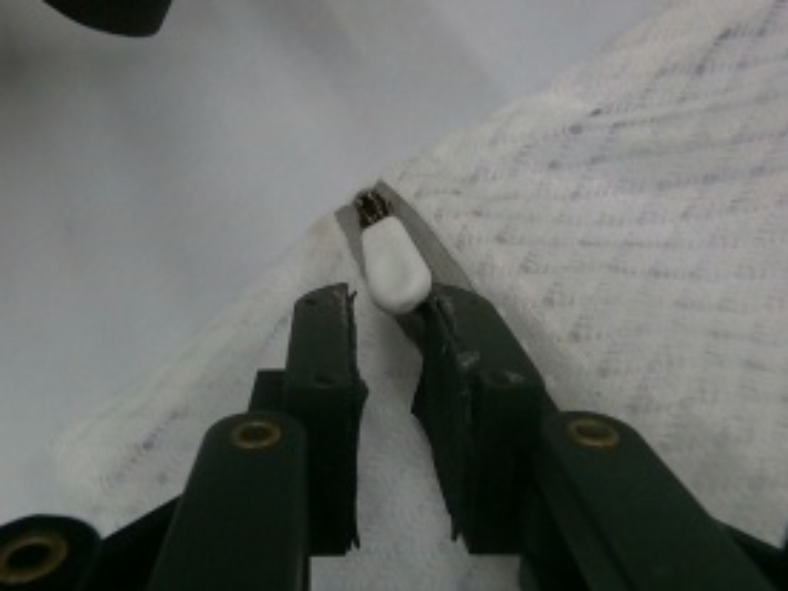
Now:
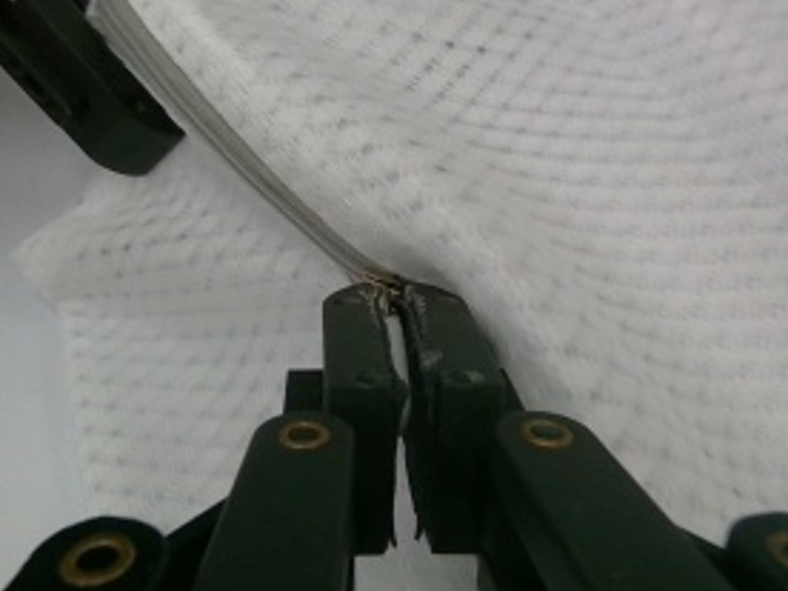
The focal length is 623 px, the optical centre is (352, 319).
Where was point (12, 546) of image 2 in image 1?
out of view
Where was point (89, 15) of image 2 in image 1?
moved
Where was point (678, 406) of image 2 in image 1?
moved
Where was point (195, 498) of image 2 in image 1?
out of view
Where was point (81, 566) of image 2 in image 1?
on the gripper
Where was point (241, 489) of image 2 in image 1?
on the gripper
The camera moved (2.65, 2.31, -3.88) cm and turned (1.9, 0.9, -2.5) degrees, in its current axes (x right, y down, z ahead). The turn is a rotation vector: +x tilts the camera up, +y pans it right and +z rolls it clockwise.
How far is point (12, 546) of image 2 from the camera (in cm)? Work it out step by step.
Same point in image 1: out of view, so can't triangulate
Depth ≈ 14.8 cm
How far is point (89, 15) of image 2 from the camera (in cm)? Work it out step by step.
Same point in image 1: it moved, so can't triangulate
Depth ≈ 12.4 cm
